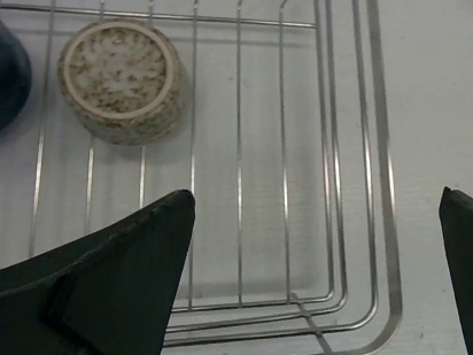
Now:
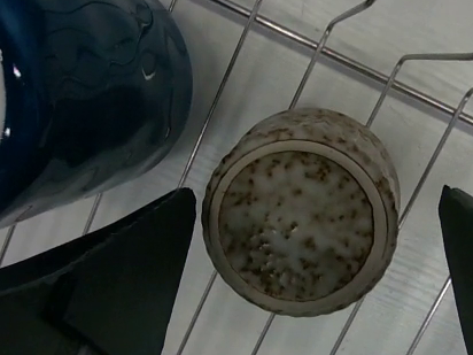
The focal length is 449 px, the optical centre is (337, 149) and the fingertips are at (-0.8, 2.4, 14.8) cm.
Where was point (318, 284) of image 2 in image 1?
[147, 97]
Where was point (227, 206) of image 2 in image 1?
[74, 74]
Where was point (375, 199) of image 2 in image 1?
[156, 38]
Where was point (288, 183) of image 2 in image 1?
[105, 51]
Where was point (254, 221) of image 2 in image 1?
[94, 79]
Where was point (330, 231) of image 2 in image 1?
[140, 67]
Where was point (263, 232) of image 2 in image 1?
[102, 83]
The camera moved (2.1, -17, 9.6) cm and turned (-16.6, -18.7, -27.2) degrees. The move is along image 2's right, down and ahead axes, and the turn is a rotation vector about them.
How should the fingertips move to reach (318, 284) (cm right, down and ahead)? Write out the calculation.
Match in image 1: (147, 97)
Lens distortion: small
Without the rotation = (147, 97) rotated by (16.6, 18.7, 27.2) degrees = (365, -83)
Shift in y = -83 − 284 = -367 px
Pixels from centre = -83 − 149 = -232 px
Depth = (focal length × move down − pixels from centre × move ahead) ÷ shift = (449 × (-17) − (-232) × 9.6) ÷ (-367) = (-7633 − (-2227.2)) ÷ (-367) = -5405.8 ÷ (-367) = 14.7 cm
Right of the camera = (x − centre x) × depth ÷ focal length = (318 − 337) × 14.7 ÷ 449 = -0.6 cm
Down from the camera = (y − centre y) × depth ÷ focal length = (284 − 149) × 14.7 ÷ 449 = 4.4 cm
Offset = (right, down, depth) − fingertips = (-0.6, 4.4, 14.7) − (-0.8, 2.4, 14.8) = (0.2, 2.0, -0.1) cm
Is that point where the fingertips would close? maybe
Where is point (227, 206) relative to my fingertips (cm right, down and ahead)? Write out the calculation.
Match in image 1: (74, 74)
Lens distortion: small
Without the rotation = (74, 74) rotated by (16.6, 18.7, 27.2) degrees = (312, -134)
Shift in y = -134 − 206 = -340 px
Pixels from centre = -134 − 149 = -283 px
Depth = (focal length × move down − pixels from centre × move ahead) ÷ shift = (449 × (-17) − (-283) × 9.6) ÷ (-340) = (-7633 − (-2716.8)) ÷ (-340) = -4916.2 ÷ (-340) = 14.5 cm
Right of the camera = (x − centre x) × depth ÷ focal length = (227 − 337) × 14.5 ÷ 449 = -3.6 cm
Down from the camera = (y − centre y) × depth ÷ focal length = (206 − 149) × 14.5 ÷ 449 = 1.8 cm
Offset = (right, down, depth) − fingertips = (-3.6, 1.8, 14.5) − (-0.8, 2.4, 14.8) = (-2.8, -0.6, -0.3) cm
Is that point where the fingertips would close? maybe
